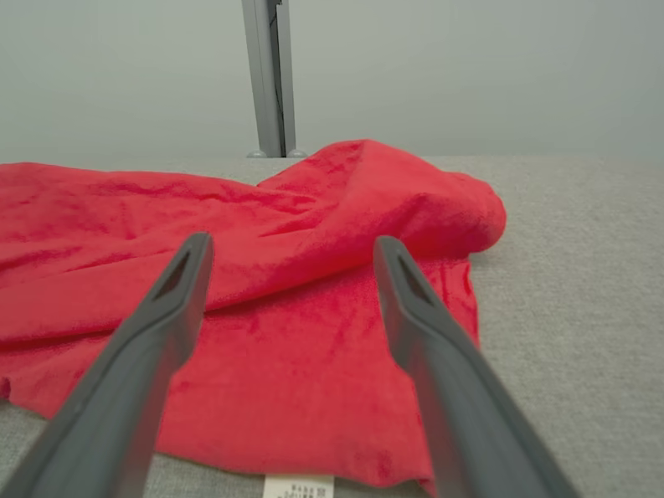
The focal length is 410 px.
The spot at (287, 268) is how far from the camera? Measure in inches. Answer in JSON. -> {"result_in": 8.0}
The spot at (145, 150) farther than the spot at (121, 306) by? Measure in inches. Answer in JSON. -> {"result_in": 19.4}
What's the camera's distance to the spot at (301, 496)? Measure in inches. Answer in JSON. -> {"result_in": 5.9}
Who is nearer to the camera, the spot at (527, 254) or the spot at (377, 187)? Answer in JSON. -> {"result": "spot at (377, 187)"}
